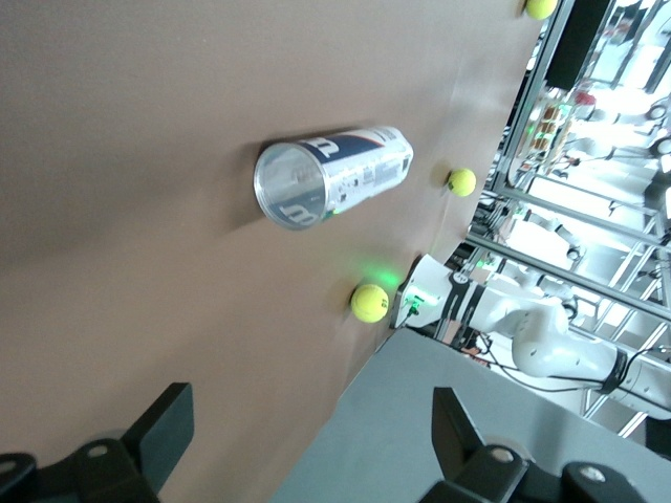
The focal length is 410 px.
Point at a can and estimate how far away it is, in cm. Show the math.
Location: (308, 180)
Opposite edges: (328, 136), (340, 212)
Apparent size = √((340 - 328)² + (212 - 136)²) = 77 px
Real size ≈ 6.9 cm
Depth = focal length · real size / apparent size = 410 · 6.9 / 77 = 36.7 cm
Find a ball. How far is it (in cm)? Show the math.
Location: (369, 303)
Opposite edges: (350, 303), (388, 303)
Apparent size = 388 - 350 = 38 px
Real size ≈ 6.6 cm
Depth = focal length · real size / apparent size = 410 · 6.6 / 38 = 71.2 cm
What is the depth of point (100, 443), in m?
0.11
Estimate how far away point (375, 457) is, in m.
0.87
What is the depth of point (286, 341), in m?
0.56
